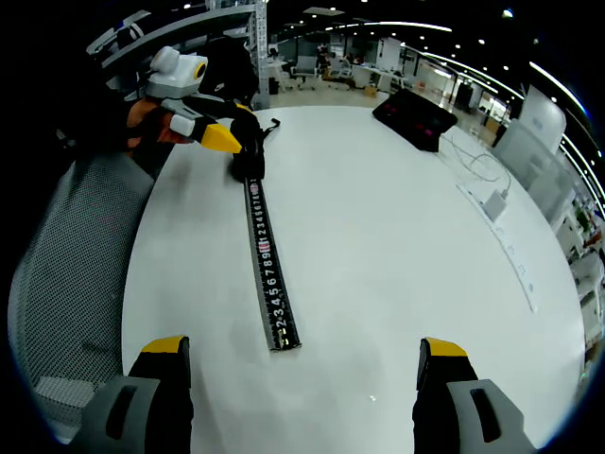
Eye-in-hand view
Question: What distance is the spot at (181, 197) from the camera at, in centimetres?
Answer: 26.4

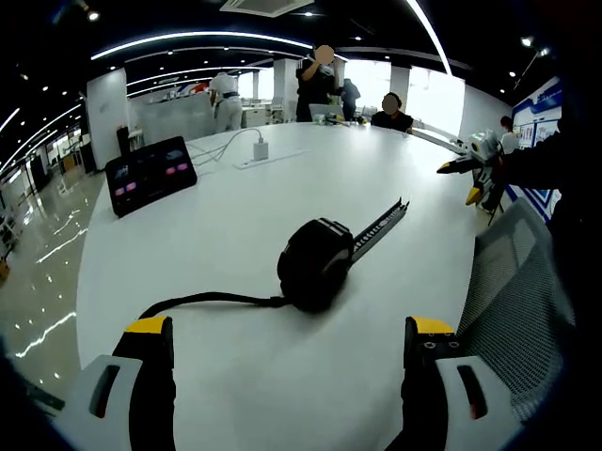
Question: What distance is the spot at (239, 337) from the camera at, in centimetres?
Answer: 17.8

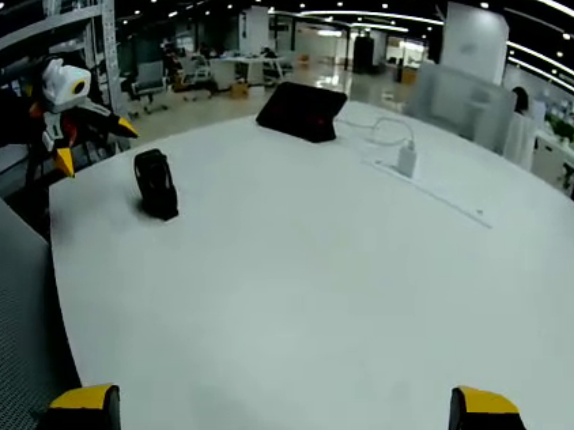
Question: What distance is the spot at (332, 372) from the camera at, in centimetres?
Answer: 21.2

